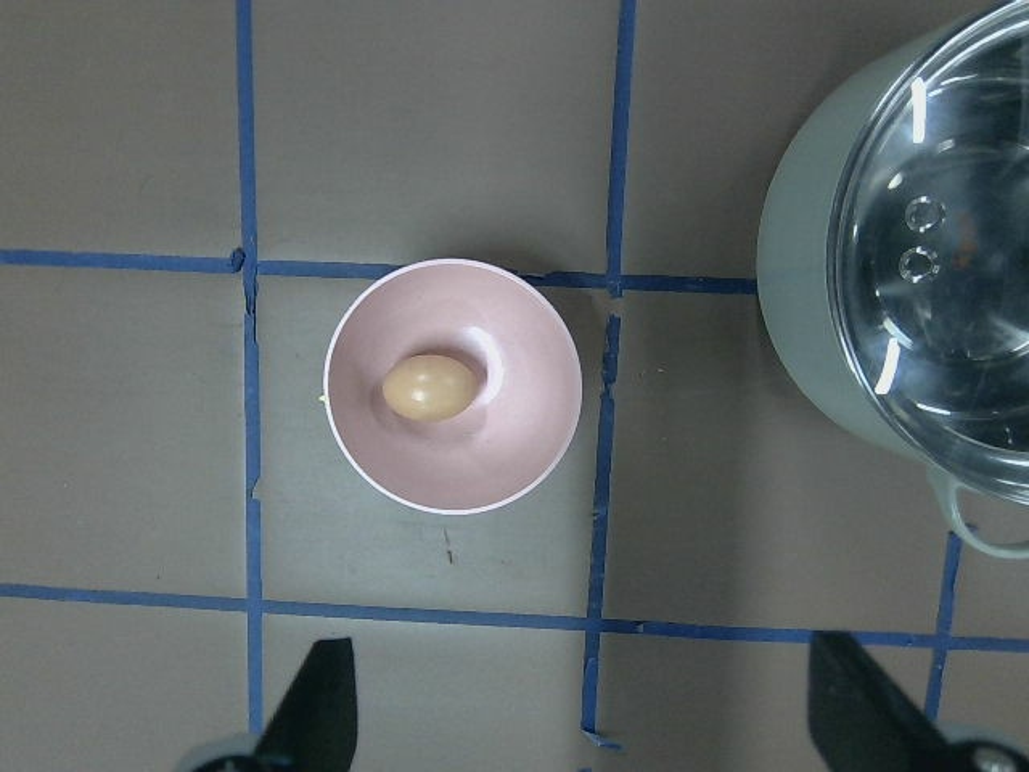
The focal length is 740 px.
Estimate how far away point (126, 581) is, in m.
0.53
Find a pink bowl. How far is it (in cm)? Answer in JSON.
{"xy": [470, 312], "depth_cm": 47.5}
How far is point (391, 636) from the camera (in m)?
0.53
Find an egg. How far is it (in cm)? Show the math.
Location: (430, 386)
Edges: (381, 387), (478, 387)
Apparent span = 478 - 381 = 97 px
True span ≈ 6.1 cm
Distance from the camera = focal length * true span / apparent span = 740 * 6.1 / 97 = 46.5 cm
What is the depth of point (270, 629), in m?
0.53
